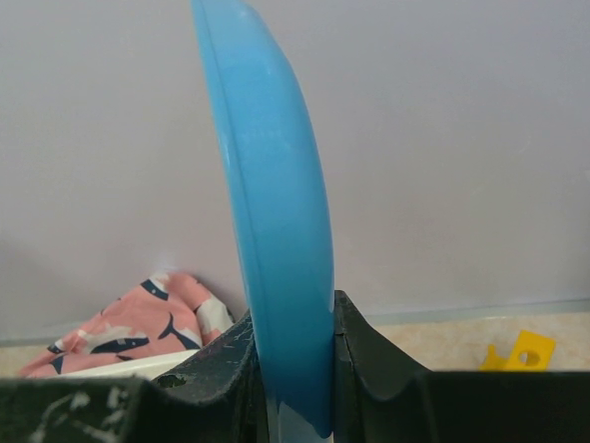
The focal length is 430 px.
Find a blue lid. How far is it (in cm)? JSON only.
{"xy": [267, 141], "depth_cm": 8.7}
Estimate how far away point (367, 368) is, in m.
0.080
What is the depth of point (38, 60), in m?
0.476
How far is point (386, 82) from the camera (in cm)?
45.7
